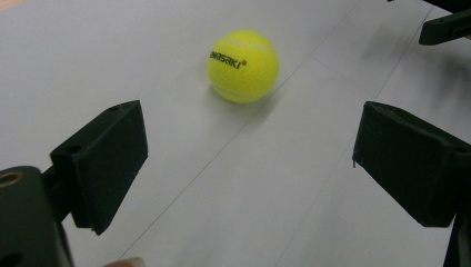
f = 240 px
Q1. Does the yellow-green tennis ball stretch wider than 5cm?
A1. Yes.

